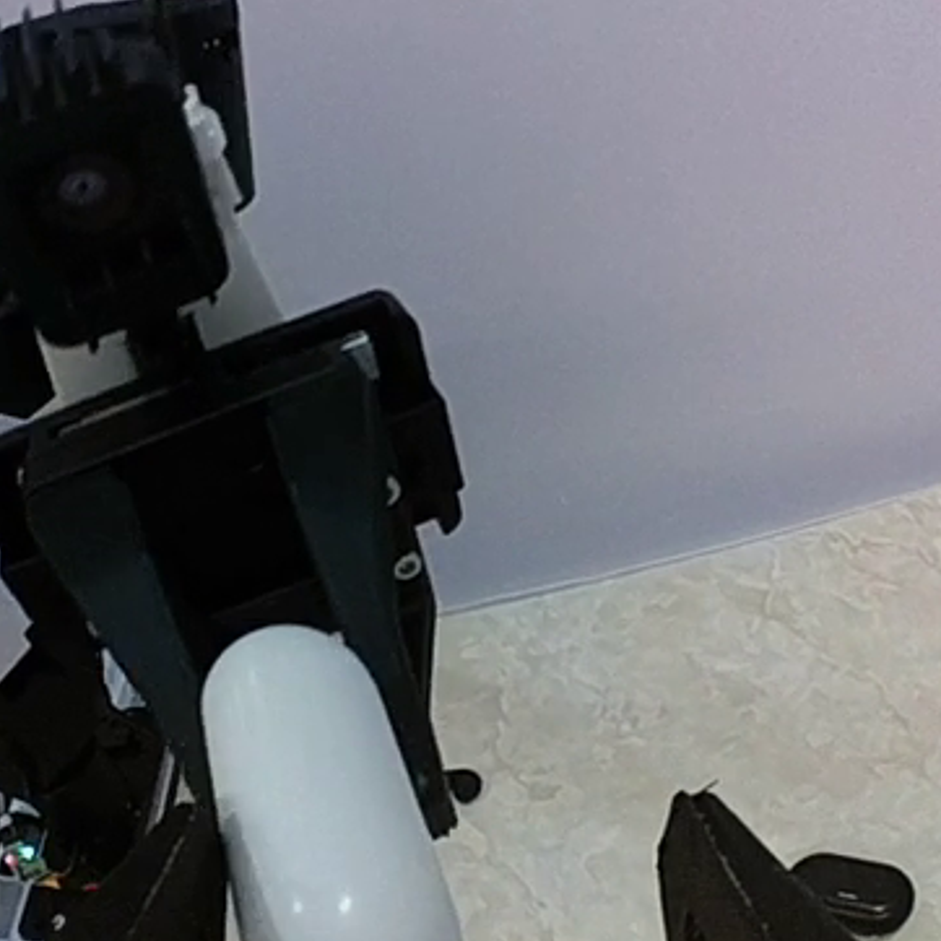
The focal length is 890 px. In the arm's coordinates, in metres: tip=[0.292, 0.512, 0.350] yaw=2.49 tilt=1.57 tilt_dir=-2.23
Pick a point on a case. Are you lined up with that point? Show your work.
Case: pixel (313, 835)
Going straight down, the gripper lands at: (443, 846)
Offset right in the image ≈ -0.014 m
Offset up in the image ≈ -0.002 m
Image right, in the arm's axes = (cos(yaw), sin(yaw)) = (cos(2.49), sin(2.49)) = (-0.795, 0.606)
Image up, in the arm's axes = (-sin(yaw), cos(yaw)) = (-0.606, -0.795)
Move = offset right * image right + offset up * image up = -0.014 * (-0.795, 0.606) + (-0.002) * (-0.606, -0.795) = (0.012, -0.007) m
New position = tip + move = (0.292, 0.512) + (0.012, -0.007) = (0.304, 0.505) m
Distance to move = sqrt(0.012^2 + (-0.007)^2) = 0.014 m
Lined up (within 0.02 m)? 0.014 < 0.02, so yes
